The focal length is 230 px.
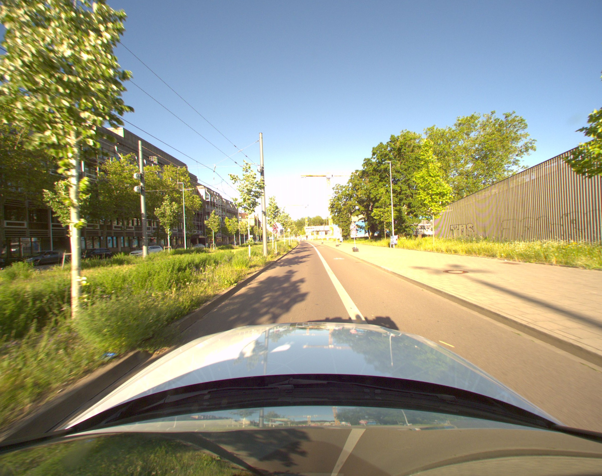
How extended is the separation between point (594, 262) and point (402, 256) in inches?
309

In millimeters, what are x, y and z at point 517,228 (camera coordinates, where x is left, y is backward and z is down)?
(-17111, -18141, -666)

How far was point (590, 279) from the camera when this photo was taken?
577cm

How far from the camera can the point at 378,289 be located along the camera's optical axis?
648 centimetres

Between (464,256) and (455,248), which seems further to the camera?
(455,248)

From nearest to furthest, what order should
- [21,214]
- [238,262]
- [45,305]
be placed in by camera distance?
[45,305]
[238,262]
[21,214]

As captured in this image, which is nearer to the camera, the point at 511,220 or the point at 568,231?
the point at 568,231

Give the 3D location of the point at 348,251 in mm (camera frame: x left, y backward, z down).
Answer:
(-4354, -22495, 1419)

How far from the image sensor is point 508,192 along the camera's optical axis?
18.9 metres

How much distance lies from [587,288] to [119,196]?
42.1 meters

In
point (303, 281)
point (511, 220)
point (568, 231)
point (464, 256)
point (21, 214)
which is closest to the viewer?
point (303, 281)

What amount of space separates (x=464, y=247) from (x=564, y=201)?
799cm

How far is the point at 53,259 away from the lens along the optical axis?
26.1m

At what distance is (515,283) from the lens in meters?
5.88

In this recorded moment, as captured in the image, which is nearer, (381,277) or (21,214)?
(381,277)

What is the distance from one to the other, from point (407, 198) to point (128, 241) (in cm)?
5279

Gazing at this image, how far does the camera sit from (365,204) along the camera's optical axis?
46.0 metres

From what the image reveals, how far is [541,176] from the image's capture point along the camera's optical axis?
52.6 ft

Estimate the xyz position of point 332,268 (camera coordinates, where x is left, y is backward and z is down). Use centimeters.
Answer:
(-135, -1140, 158)

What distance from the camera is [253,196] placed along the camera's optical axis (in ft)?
44.9

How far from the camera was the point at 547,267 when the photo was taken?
303 inches

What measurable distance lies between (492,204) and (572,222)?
22.9 feet

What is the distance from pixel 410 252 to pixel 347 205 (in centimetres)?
3177
